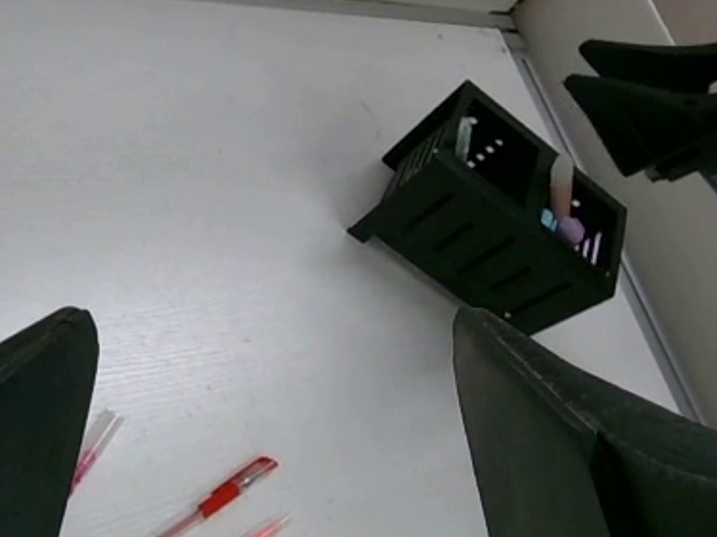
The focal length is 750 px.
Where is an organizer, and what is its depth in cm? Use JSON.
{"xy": [463, 201], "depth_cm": 58.4}
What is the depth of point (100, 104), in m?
0.597
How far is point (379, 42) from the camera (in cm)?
80.2
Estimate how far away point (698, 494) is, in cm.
5.9
